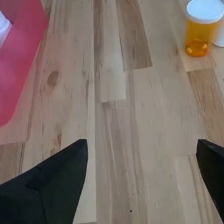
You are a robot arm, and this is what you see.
Query: In the wrist view, how should the gripper be shifted to sit in line with the white cap at (205, 9)? Give it in mm. Answer in a sentence.
Result: The offset is 89 mm to the right and 88 mm up.
Query: what is distance of the white cap at (205, 9) to the camera
Give it in mm. Answer in a sentence.
Result: It's roughly 248 mm from the lens.
